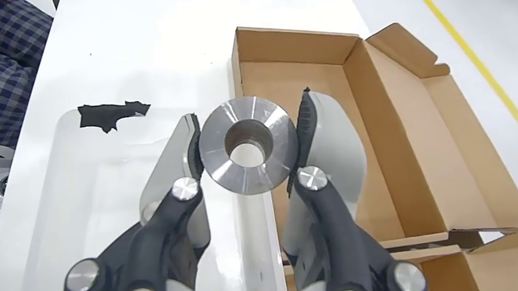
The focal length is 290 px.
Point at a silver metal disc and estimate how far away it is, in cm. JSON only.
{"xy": [256, 121], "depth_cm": 11.7}
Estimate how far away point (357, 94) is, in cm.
46.9
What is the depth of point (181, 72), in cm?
44.8
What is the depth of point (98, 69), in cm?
42.5
